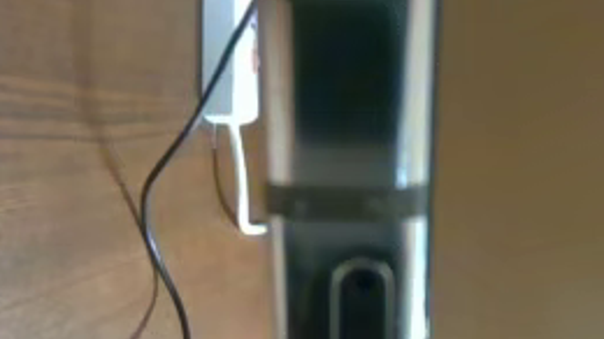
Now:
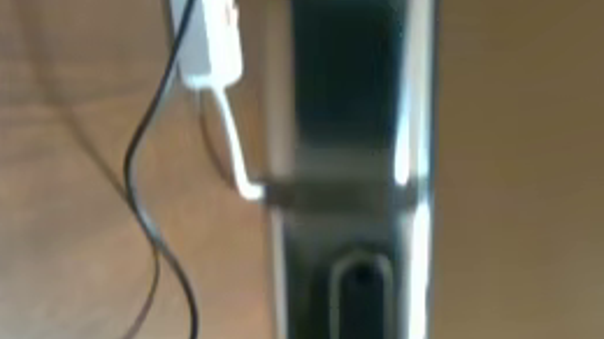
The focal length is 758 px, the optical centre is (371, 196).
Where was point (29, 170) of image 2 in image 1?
[60, 184]
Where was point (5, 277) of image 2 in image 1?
[25, 284]
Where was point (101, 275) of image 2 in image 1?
[107, 292]
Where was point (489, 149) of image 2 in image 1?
[476, 217]
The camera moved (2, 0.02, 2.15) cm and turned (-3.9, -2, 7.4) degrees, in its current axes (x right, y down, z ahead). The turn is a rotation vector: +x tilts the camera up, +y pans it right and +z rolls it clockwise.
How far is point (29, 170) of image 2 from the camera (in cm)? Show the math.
Match in image 1: (60, 184)
Lens distortion: small
With the camera's turn undone = (60, 184) rotated by (3.9, 2, -7.4) degrees = (88, 171)
Disparity in x = 88 − 29 = 59 px
Pixels from centre = 88 − 371 = -283 px
Depth = (focal length × move right − pixels from centre × move ahead) ÷ disparity = (758 × 2 − (-283) × 2.15) ÷ 59 = (1516 − (-608.45)) ÷ 59 = 2124.45 ÷ 59 = 36.0 cm
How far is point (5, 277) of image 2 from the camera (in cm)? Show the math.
Match in image 1: (25, 284)
Lens distortion: small
With the camera's turn undone = (25, 284) rotated by (3.9, 2, -7.4) degrees = (69, 272)
Disparity in x = 69 − 5 = 64 px
Pixels from centre = 69 − 371 = -302 px
Depth = (focal length × move right − pixels from centre × move ahead) ÷ disparity = (758 × 2 − (-302) × 2.15) ÷ 64 = (1516 − (-649.3)) ÷ 64 = 2165.3 ÷ 64 = 33.8 cm
